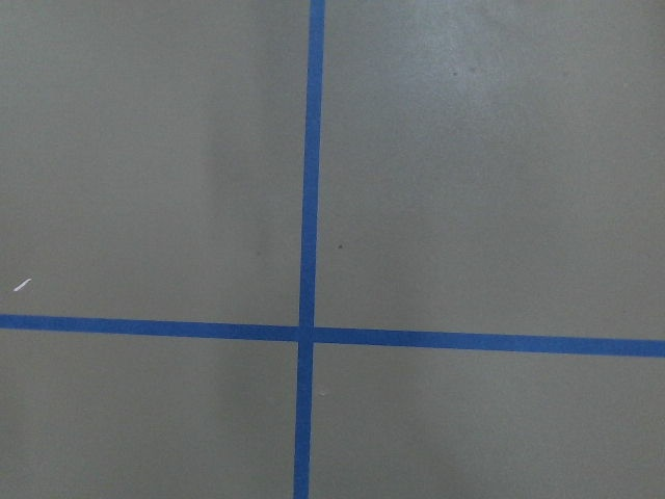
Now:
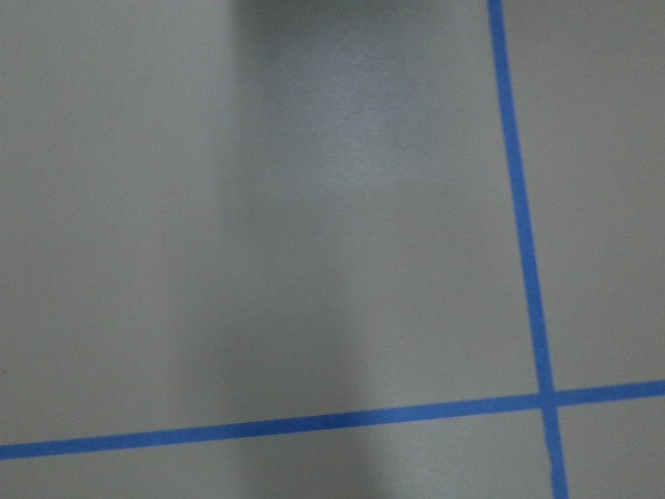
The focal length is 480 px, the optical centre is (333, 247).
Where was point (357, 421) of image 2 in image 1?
out of view
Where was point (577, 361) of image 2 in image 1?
out of view
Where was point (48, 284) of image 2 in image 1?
[390, 154]
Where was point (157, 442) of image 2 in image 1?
[508, 347]
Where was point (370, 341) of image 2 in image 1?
out of view
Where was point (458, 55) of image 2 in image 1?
out of view
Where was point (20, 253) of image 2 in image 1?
[359, 115]
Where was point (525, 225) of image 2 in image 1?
out of view
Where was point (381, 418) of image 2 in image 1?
out of view
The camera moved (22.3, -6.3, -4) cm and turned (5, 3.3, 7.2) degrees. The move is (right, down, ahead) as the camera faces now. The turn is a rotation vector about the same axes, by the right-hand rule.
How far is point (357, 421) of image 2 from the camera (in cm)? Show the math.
Match in image 1: out of view, so can't triangulate
Depth ≈ 32.9 cm
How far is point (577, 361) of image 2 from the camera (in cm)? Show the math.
Match in image 1: out of view, so can't triangulate
Depth ≈ 32.2 cm
